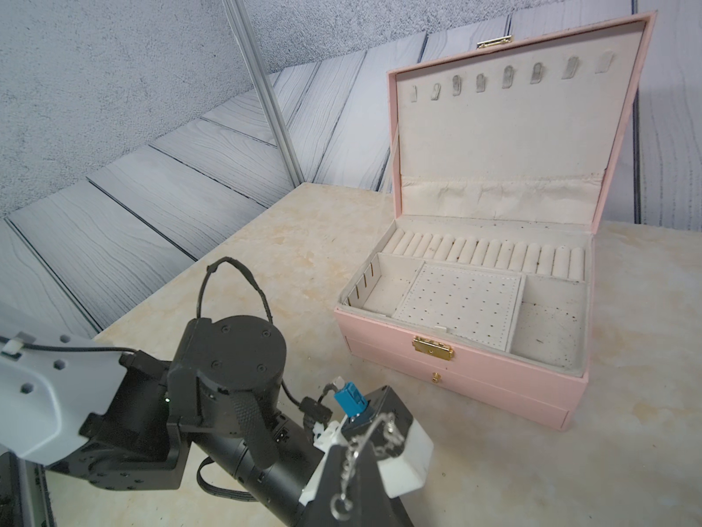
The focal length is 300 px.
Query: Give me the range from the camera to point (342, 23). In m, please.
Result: 0.571 meters.
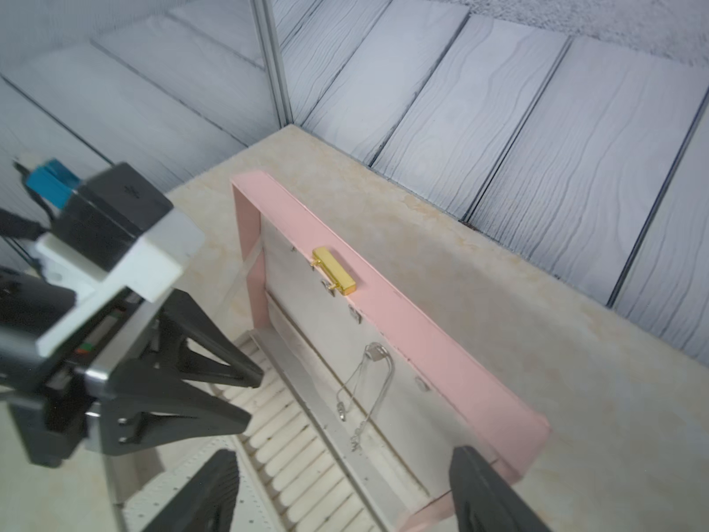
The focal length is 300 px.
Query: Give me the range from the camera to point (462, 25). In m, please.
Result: 0.405 meters.
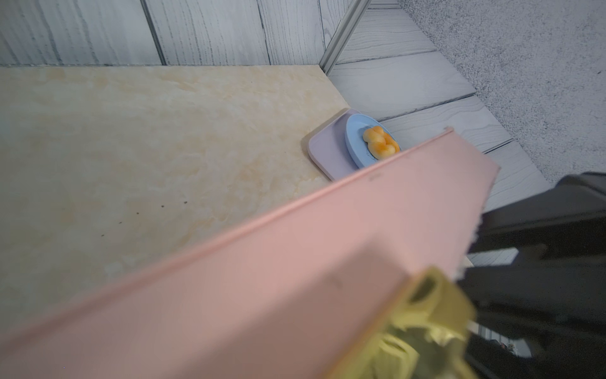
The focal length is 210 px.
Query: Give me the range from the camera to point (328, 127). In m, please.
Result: 0.477 meters.
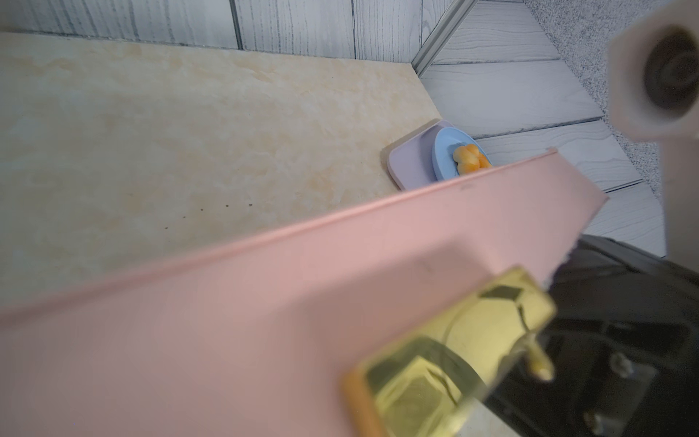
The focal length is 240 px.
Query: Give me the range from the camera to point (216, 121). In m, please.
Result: 0.280 meters.
